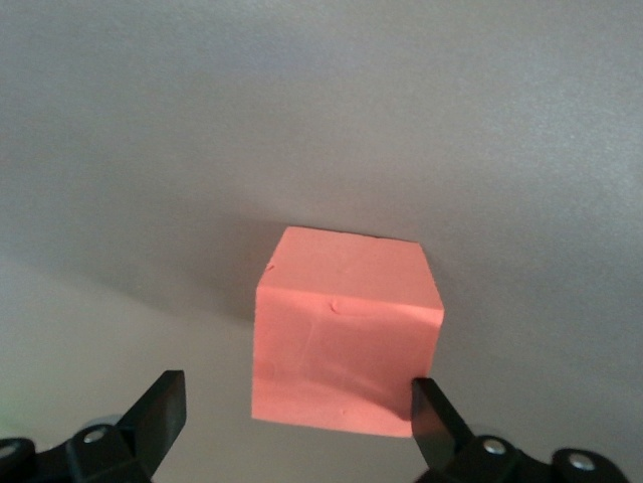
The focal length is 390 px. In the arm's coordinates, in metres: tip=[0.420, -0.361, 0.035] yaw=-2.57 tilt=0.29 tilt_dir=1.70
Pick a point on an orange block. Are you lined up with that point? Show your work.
Orange block: pixel (346, 331)
Spot straight below the gripper: (300, 393)
Offset right in the picture: about 0.020 m
Offset up in the picture: about 0.041 m
Picture right, in the arm's axes = (cos(yaw), sin(yaw)) = (cos(-2.57), sin(-2.57)) = (-0.841, -0.541)
Picture up, in the arm's axes = (-sin(yaw), cos(yaw)) = (0.541, -0.841)
Move = offset right * picture right + offset up * picture up = 0.020 * (-0.841, -0.541) + 0.041 * (0.541, -0.841) = (0.005, -0.045) m
Goal = tip + move = (0.420, -0.361) + (0.005, -0.045) = (0.425, -0.406) m
Distance to move = sqrt(0.005^2 + (-0.045)^2) = 0.045 m
Lined up (within 0.02 m)? 0.045 >= 0.02, so no
